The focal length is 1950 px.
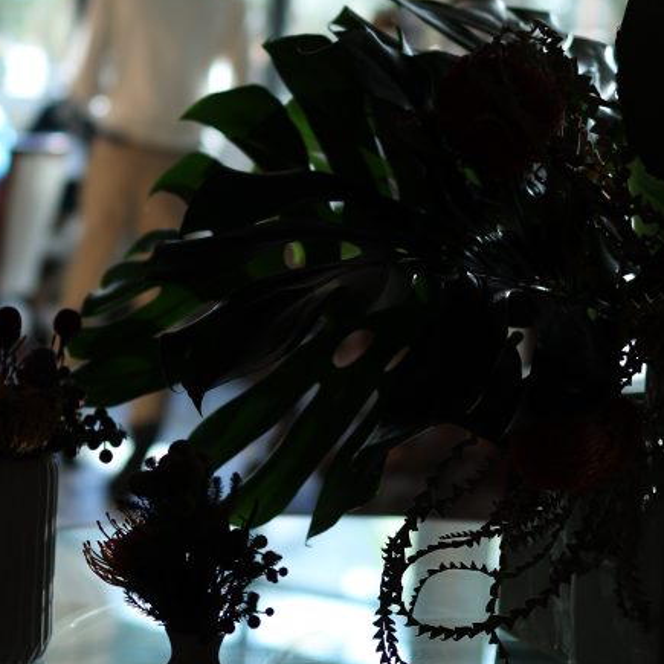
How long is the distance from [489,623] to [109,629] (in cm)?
49

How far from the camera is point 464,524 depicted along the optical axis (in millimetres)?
2536

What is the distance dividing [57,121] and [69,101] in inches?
118

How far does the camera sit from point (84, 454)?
5.62m

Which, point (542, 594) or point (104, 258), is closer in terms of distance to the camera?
point (542, 594)

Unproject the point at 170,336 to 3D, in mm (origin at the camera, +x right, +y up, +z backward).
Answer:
(-115, -3, -1375)

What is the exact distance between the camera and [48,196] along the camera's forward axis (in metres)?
5.56

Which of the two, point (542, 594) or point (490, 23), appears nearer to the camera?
point (542, 594)

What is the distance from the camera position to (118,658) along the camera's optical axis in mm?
1588

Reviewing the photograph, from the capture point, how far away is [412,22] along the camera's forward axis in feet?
21.4

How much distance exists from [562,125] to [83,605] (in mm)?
674

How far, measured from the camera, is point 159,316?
5.39 ft

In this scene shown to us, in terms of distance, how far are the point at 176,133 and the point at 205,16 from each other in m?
0.36

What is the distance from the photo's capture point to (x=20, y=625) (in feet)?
4.94

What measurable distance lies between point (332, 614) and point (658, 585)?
0.51m

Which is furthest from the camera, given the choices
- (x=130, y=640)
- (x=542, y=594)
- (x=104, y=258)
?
(x=104, y=258)

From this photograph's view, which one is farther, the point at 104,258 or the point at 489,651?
the point at 104,258

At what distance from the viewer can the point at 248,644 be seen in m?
1.68

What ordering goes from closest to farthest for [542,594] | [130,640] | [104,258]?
1. [542,594]
2. [130,640]
3. [104,258]

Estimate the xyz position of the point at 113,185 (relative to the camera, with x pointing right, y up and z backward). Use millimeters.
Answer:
(-628, 422, -5570)

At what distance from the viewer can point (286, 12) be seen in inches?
368

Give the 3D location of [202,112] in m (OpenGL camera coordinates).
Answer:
(-0.11, 0.18, -1.62)

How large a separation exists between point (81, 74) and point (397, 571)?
4464 mm
